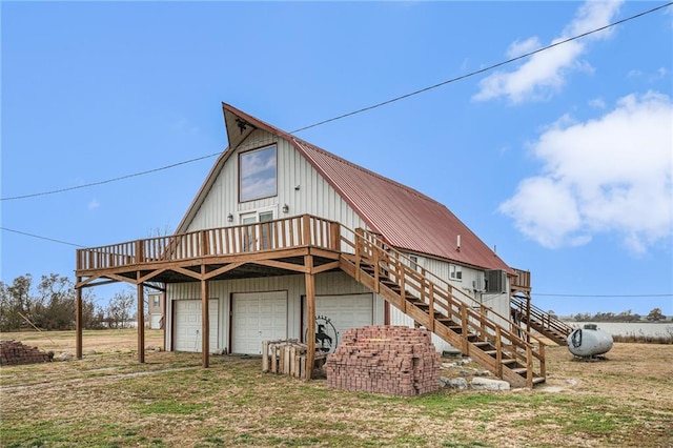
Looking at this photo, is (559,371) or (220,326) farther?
(220,326)

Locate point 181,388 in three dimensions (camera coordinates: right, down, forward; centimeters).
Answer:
(-324, 343, 1142)

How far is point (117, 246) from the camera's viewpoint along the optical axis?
60.0ft

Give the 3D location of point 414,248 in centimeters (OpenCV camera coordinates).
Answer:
(241, 76, 1683)

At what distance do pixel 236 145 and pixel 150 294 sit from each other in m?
39.2

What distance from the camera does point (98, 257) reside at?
18766 mm

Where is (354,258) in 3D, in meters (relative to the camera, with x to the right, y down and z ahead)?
(0.49, 0.92, 14.71)

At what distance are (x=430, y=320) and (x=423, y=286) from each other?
4.18 feet

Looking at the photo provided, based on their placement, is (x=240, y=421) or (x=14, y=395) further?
(x=14, y=395)

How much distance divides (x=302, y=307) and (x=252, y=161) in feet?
17.8

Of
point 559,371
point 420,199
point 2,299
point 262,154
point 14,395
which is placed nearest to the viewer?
point 14,395

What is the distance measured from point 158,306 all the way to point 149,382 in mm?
48450

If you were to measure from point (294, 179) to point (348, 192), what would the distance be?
6.73ft

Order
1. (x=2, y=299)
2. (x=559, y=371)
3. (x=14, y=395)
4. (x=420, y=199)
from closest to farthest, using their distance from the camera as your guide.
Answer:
(x=14, y=395), (x=559, y=371), (x=420, y=199), (x=2, y=299)

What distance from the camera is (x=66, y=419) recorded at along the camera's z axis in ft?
28.0

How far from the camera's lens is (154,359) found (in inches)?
712

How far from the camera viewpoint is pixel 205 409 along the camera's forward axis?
912 centimetres

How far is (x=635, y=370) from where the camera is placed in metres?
14.8

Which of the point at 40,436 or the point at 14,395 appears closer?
the point at 40,436

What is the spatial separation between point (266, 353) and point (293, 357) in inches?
42.3

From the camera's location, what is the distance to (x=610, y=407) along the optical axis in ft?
29.7

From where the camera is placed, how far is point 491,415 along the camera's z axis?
8375 mm

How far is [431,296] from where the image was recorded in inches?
493
